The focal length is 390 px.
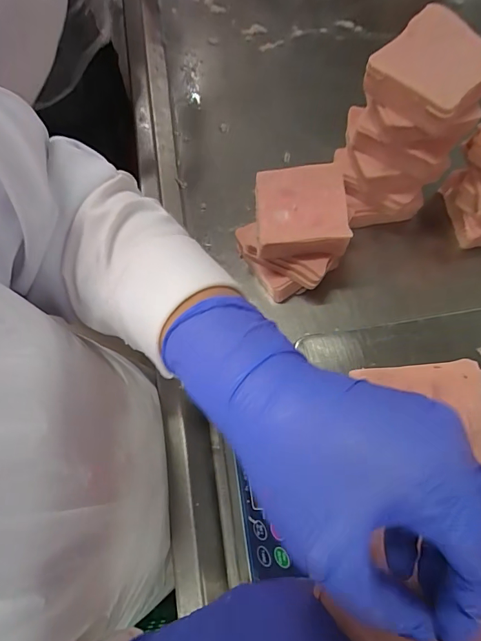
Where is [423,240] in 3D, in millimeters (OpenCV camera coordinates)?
(238, -98, 540)

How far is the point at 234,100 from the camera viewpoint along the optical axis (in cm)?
61.2

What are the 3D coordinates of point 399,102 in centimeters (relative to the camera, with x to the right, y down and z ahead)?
(14.5, -19.4, 39.8)

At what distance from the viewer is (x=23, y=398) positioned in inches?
7.41

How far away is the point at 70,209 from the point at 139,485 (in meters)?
0.201

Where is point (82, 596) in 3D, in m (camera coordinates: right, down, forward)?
(-0.096, 0.168, 0.210)

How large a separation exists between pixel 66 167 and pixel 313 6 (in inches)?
25.84

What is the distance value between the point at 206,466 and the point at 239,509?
0.074m

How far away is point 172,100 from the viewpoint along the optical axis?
0.628 meters

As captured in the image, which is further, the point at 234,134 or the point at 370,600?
the point at 234,134

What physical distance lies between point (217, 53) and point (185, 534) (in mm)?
691

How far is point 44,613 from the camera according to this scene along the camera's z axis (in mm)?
179

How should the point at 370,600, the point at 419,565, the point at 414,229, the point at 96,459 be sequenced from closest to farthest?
the point at 370,600
the point at 419,565
the point at 96,459
the point at 414,229

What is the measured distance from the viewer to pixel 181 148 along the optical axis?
0.610m

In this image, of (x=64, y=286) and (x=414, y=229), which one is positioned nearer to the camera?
(x=64, y=286)

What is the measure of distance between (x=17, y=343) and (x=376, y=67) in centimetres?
38.8

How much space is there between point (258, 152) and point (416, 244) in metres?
0.257

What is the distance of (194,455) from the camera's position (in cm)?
41.1

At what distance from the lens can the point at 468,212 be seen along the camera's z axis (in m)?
0.497

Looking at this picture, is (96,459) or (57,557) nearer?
(57,557)

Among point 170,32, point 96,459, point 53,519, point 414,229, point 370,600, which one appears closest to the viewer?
point 370,600

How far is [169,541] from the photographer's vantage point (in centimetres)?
36.7

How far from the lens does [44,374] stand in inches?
8.03
